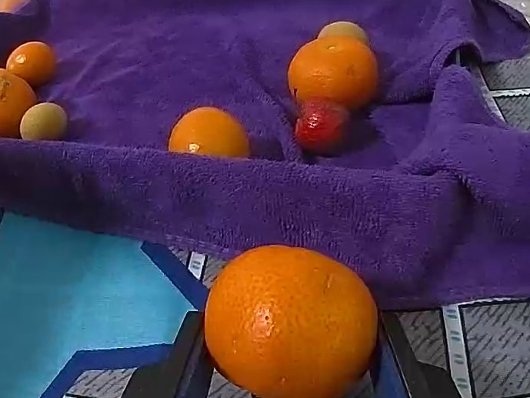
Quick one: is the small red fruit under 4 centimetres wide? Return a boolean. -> true
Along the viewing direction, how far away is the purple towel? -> Maybe 12.8 centimetres.
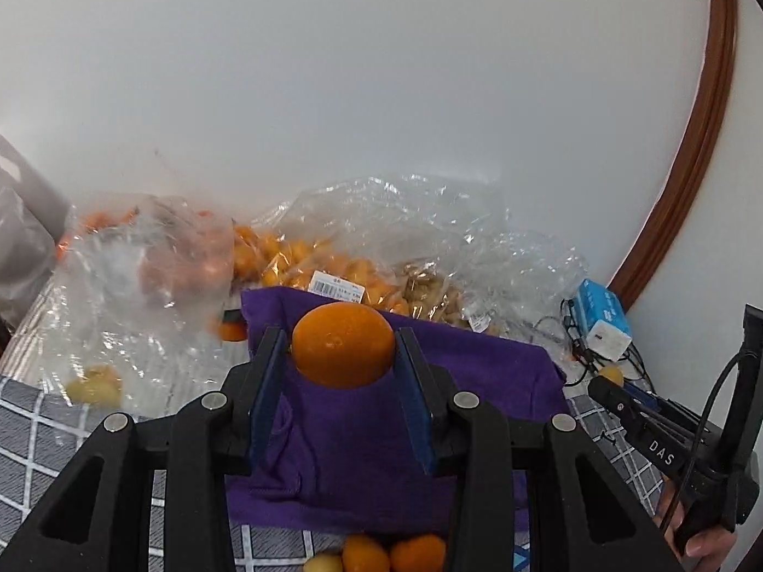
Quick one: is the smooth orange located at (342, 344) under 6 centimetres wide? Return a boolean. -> true
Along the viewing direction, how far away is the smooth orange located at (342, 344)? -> Maybe 10.5 centimetres.
